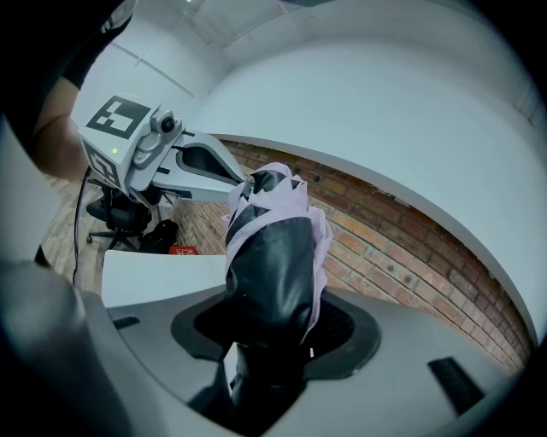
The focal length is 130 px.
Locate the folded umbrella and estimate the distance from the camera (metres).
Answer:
(278, 248), 0.077 metres

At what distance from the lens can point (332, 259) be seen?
18.23 inches

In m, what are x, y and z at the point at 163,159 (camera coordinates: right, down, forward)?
(-0.120, -0.064, 0.107)

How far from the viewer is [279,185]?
0.325ft

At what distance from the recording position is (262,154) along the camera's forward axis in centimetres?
75.3

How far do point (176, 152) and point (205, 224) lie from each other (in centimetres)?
89.3

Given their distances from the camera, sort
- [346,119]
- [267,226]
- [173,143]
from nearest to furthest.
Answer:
1. [267,226]
2. [173,143]
3. [346,119]

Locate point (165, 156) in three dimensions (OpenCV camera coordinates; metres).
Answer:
(-0.120, -0.067, 0.109)

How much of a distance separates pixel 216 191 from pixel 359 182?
0.544 metres

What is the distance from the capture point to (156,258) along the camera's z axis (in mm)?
393

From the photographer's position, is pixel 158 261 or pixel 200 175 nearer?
pixel 200 175

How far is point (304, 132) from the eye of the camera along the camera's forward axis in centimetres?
47.0

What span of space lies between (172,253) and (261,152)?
0.893 metres

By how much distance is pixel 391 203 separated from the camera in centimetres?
38.8

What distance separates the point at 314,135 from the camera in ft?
1.454

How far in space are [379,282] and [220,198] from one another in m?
0.554

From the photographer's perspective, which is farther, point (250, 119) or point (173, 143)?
point (250, 119)

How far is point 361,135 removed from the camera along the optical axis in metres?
0.350
